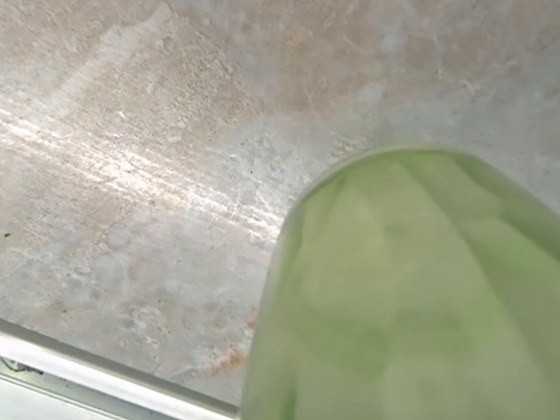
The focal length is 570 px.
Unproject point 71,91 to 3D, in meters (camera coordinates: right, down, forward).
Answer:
(-0.075, -0.039, 0.193)

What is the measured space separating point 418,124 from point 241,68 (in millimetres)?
64

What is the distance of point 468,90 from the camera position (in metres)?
0.197

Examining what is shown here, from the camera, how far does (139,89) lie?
0.193 m

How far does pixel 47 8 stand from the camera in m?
0.183

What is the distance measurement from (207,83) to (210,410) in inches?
5.00

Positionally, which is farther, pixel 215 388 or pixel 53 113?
pixel 215 388

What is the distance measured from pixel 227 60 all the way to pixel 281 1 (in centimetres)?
2.6

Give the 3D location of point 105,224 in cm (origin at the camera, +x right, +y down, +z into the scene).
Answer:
(-6.7, 0.5, 21.1)

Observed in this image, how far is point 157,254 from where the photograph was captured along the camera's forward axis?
216 mm

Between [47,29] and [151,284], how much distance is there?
0.096 metres

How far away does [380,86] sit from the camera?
196 millimetres

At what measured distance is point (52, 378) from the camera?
0.770 ft

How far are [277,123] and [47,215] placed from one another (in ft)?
0.303

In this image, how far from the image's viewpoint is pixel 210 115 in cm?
19.7

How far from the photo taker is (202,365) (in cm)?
23.4

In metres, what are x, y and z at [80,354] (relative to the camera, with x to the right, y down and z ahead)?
(-0.082, 0.054, 0.231)

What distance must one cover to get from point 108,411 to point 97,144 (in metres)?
0.108

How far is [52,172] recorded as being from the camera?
20.3 cm
